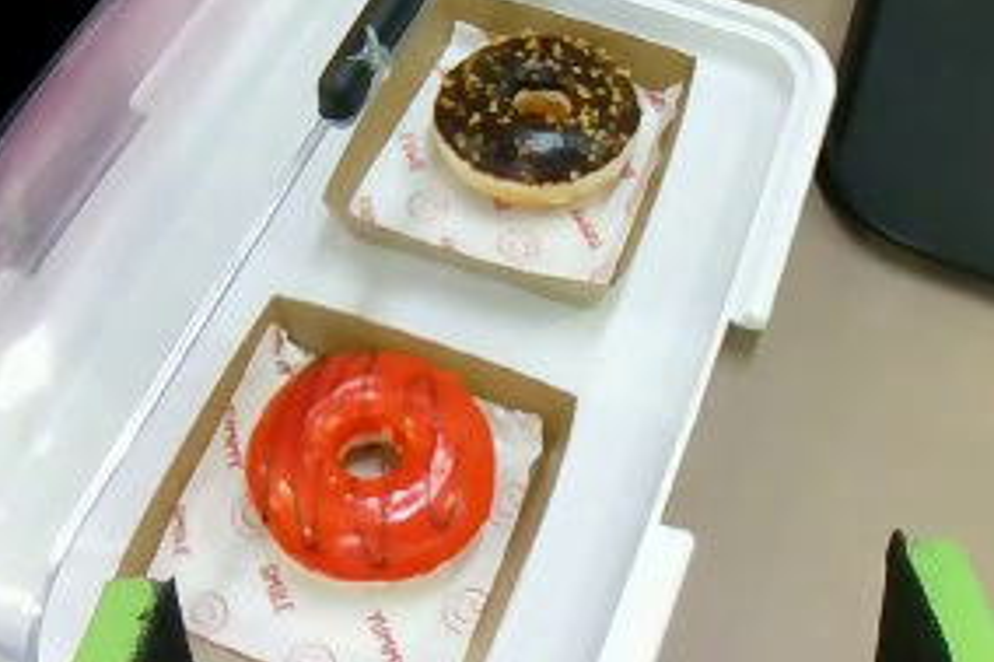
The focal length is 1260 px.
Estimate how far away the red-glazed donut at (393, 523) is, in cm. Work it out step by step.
Physical size ≈ 9.1 cm
Opposite edges: (246, 465), (491, 465)
Size in pixels = 491 - 246 = 245 px
Distance from the camera = focal length * physical size / size in pixels = 1260 * 9.1 / 245 = 46.8 cm
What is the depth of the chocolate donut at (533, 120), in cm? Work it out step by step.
Physical size ≈ 9.3 cm
Opposite edges: (435, 119), (638, 119)
Size in pixels = 638 - 435 = 203 px
Distance from the camera = focal length * physical size / size in pixels = 1260 * 9.3 / 203 = 57.7 cm
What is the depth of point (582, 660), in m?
0.45
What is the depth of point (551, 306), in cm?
53.7
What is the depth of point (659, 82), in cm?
59.8
